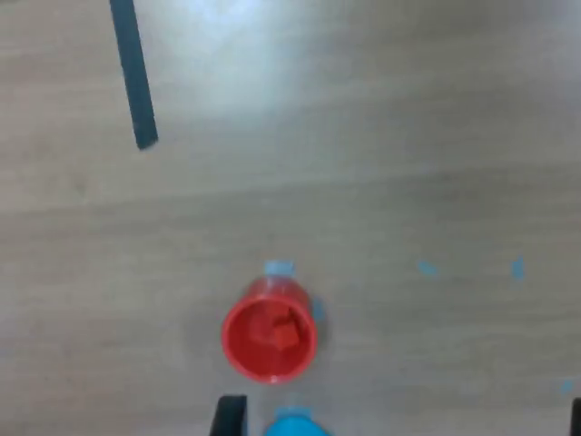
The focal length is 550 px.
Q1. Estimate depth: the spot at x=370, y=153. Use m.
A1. 0.569 metres.

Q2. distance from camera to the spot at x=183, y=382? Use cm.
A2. 65.1 centimetres.

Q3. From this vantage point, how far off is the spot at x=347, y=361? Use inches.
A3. 24.9 inches.

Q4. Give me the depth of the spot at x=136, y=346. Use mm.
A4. 642 millimetres.

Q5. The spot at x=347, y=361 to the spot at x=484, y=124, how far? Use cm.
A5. 29.5 centimetres.

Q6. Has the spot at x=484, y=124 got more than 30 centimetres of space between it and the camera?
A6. Yes.

